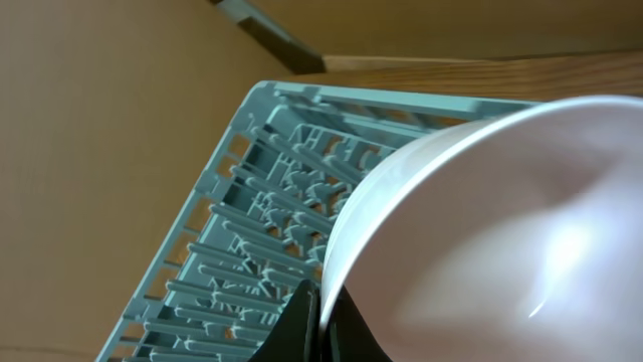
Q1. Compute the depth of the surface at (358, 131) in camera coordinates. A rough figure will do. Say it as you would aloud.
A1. thirty-four centimetres

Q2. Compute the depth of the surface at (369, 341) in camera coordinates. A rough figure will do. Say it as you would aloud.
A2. six centimetres

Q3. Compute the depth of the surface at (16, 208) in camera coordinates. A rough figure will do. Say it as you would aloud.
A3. forty-eight centimetres

